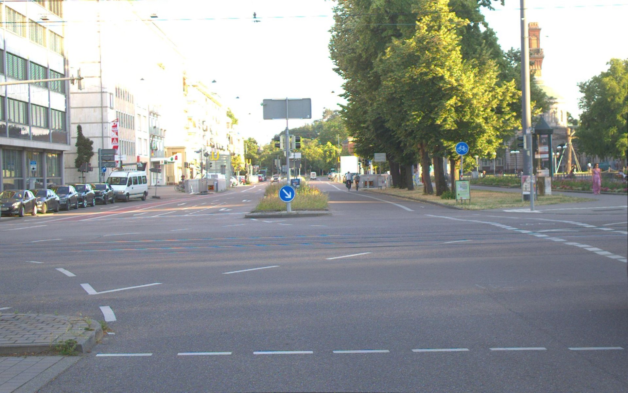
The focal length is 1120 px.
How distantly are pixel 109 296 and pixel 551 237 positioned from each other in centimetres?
1223

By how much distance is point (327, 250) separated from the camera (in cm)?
2210

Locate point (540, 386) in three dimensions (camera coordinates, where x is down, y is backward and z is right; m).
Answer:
(1.45, -8.45, 1.72)

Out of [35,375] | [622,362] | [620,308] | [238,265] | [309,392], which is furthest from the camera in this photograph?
[238,265]

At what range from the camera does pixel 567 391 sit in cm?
823

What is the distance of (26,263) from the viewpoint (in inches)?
794

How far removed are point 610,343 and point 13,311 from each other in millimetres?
7041

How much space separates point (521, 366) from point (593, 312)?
3791mm

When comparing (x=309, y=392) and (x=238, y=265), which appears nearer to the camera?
(x=309, y=392)

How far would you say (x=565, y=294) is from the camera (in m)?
14.6

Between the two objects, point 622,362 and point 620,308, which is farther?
point 620,308

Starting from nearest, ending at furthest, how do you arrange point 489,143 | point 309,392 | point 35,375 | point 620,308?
1. point 309,392
2. point 35,375
3. point 620,308
4. point 489,143

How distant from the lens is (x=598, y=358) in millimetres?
9700

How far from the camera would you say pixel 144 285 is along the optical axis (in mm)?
15931

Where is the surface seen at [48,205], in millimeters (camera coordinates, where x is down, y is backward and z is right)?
(733, -64084, -15049)

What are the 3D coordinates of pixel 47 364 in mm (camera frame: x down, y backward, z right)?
(1429, -9409, -2221)

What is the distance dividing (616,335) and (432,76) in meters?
49.7

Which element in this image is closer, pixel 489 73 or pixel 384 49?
pixel 489 73

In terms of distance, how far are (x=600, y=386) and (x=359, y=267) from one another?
32.9 ft

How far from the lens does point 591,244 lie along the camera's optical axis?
21.7 m

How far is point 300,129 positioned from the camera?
46280mm

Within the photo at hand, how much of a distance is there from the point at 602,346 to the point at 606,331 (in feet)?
3.20

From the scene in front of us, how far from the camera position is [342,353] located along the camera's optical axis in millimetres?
9955
